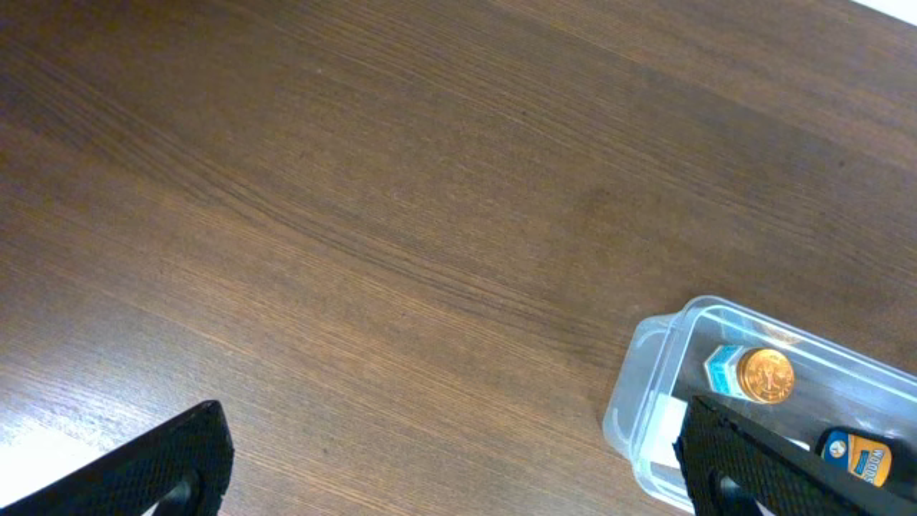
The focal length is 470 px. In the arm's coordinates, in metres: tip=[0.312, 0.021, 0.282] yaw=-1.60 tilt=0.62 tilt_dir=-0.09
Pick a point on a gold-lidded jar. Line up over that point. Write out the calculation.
Gold-lidded jar: at (765, 367)
Where the gripper would land: (442, 356)
Error right in the image ~ 0.237 m
Error up in the image ~ -0.004 m
Image right, in the arm's axes = (cos(yaw), sin(yaw)) = (cos(-1.60), sin(-1.60)) = (-0.029, -1.000)
Image up, in the arm's axes = (-sin(yaw), cos(yaw)) = (1.000, -0.029)
Move = error right * image right + error up * image up = 0.237 * (-0.029, -1.000) + (-0.004) * (1.000, -0.029) = (-0.011, -0.237) m
Goal = tip + move = (0.312, 0.021) + (-0.011, -0.237) = (0.301, -0.216) m
Distance to move = sqrt((-0.011)**2 + (-0.237)**2) = 0.237 m
Lined up before moving (within 0.02 m)? 0.237 >= 0.02, so no
